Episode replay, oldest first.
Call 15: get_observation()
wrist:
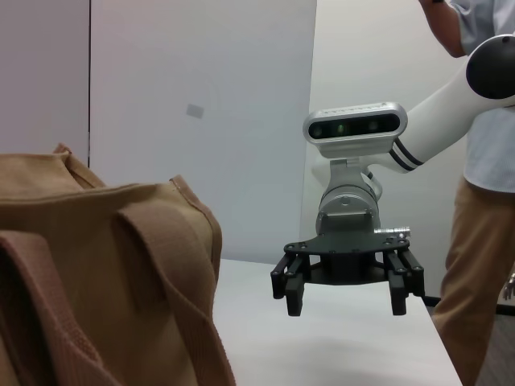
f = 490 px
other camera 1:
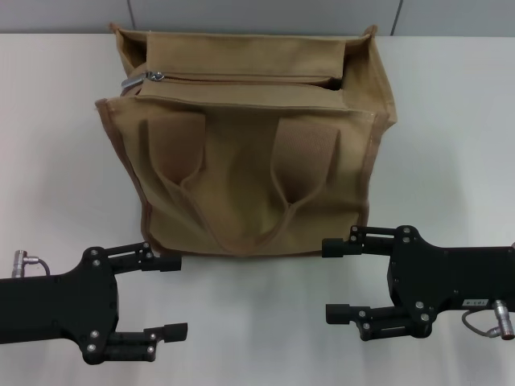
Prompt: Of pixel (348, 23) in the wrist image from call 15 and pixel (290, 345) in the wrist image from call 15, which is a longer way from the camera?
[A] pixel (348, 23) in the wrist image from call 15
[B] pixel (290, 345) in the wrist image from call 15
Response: A

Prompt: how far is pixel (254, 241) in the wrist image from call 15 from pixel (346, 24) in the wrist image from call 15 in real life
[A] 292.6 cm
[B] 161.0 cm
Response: B

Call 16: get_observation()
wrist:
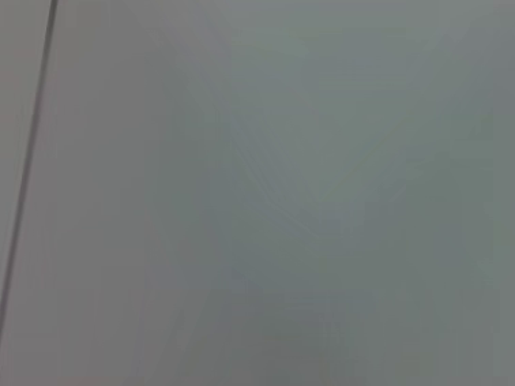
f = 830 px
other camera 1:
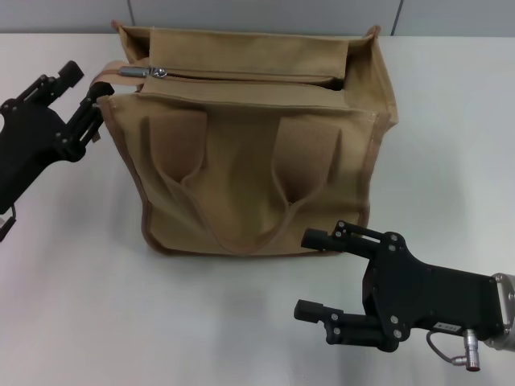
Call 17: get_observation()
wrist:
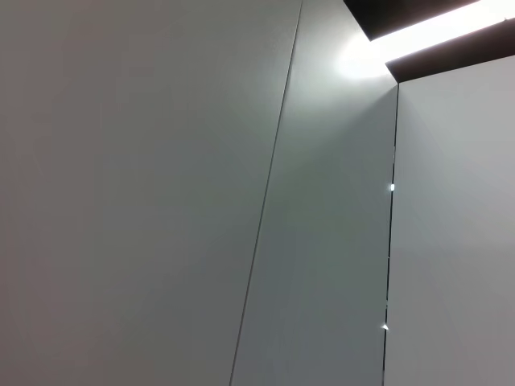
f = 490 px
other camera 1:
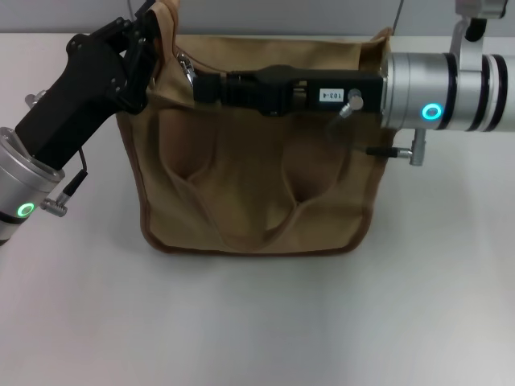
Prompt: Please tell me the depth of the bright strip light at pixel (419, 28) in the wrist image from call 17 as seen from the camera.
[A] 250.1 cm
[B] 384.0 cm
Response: A

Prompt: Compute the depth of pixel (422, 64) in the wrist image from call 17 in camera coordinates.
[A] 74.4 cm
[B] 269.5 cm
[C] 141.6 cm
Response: B

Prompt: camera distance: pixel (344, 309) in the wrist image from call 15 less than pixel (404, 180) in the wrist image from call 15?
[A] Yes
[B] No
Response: A

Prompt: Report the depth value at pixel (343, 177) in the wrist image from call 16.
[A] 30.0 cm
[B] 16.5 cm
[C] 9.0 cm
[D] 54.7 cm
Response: D

